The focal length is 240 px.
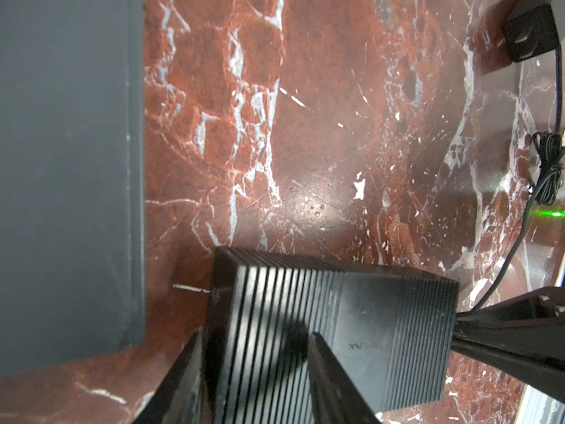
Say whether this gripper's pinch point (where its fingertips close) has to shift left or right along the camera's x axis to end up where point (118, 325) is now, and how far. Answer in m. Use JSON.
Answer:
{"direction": "left", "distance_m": 0.037}

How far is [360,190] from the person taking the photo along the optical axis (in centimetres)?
14.4

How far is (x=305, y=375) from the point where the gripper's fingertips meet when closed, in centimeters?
2.3

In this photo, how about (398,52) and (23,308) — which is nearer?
(23,308)

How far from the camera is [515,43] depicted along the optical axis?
20.9 centimetres

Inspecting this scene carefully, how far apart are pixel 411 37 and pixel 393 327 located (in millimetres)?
160

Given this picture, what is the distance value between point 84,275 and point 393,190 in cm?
16.1

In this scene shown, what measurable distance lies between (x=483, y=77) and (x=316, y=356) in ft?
0.770

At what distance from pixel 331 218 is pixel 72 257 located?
113 millimetres

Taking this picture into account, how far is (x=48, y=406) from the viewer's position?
7.6cm

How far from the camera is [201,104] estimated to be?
96mm

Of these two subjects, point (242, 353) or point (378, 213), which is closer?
point (242, 353)

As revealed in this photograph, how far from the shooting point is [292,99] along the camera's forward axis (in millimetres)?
118

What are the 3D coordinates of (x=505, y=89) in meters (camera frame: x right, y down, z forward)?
(0.185, -0.096, 0.219)

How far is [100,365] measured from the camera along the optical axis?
0.275 feet

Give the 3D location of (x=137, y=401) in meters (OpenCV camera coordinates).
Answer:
(-0.059, 0.072, 0.091)

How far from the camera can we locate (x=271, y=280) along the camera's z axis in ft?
0.284

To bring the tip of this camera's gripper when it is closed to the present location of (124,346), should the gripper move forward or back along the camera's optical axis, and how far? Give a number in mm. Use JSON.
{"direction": "back", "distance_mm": 28}

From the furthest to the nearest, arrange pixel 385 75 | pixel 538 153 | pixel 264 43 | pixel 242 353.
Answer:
pixel 538 153 > pixel 385 75 > pixel 264 43 > pixel 242 353

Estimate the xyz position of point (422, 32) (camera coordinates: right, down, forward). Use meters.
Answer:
(0.089, -0.108, 0.162)

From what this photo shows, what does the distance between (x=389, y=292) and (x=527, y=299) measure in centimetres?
12.8

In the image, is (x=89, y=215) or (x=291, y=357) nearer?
(x=89, y=215)

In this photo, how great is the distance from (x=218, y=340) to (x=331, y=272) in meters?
0.050

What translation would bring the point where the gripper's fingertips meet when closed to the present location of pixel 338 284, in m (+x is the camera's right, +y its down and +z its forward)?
(0.033, -0.023, 0.008)

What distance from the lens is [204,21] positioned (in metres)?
0.095

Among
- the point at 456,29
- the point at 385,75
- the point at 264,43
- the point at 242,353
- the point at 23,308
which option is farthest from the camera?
the point at 456,29

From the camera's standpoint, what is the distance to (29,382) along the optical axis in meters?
0.073
